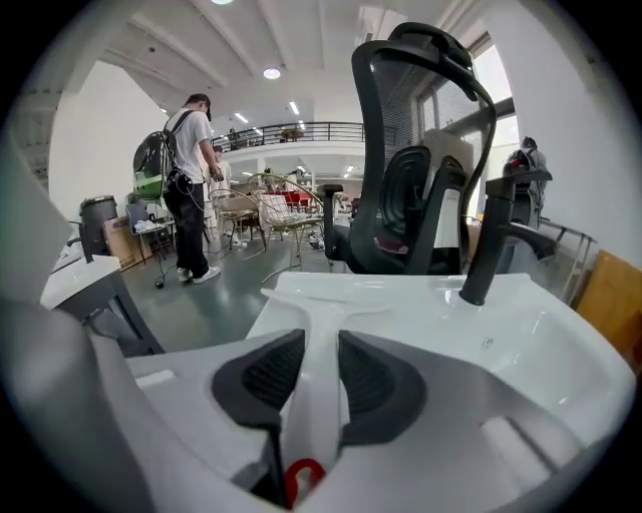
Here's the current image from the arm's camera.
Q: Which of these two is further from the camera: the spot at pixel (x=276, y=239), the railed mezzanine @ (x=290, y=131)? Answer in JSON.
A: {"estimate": "railed mezzanine @ (x=290, y=131)"}
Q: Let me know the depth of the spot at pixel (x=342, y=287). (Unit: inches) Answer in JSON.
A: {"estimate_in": 8.4}
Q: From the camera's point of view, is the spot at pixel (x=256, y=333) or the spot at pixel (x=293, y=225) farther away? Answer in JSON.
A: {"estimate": "spot at pixel (x=293, y=225)"}
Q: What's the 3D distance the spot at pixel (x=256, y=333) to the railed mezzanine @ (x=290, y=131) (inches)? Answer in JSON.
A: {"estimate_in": 243.8}
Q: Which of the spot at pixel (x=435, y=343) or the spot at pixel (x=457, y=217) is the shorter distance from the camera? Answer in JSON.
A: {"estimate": "spot at pixel (x=435, y=343)"}
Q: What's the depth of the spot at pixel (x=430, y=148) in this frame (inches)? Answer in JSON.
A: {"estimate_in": 12.0}
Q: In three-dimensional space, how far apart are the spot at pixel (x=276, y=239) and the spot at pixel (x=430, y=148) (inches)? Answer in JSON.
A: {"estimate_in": 85.4}
